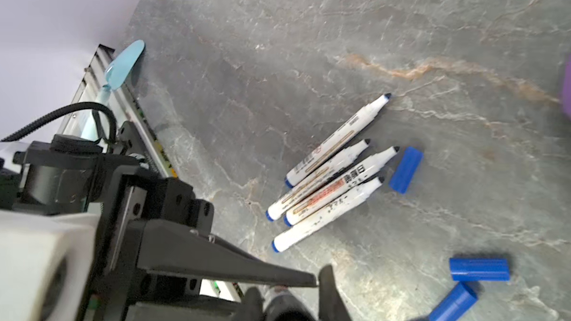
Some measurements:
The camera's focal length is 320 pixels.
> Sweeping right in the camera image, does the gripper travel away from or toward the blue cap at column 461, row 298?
toward
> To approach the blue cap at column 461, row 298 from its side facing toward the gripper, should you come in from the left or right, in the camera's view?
left
